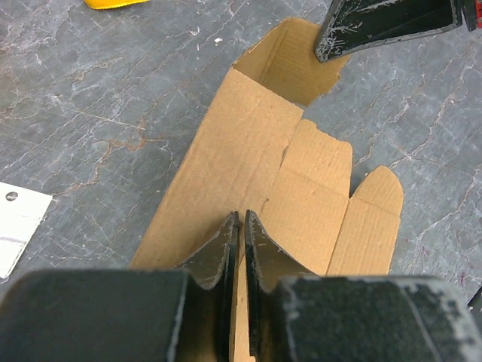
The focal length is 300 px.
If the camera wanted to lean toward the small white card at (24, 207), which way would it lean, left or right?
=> left
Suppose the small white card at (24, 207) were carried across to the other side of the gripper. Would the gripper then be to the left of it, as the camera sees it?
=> yes
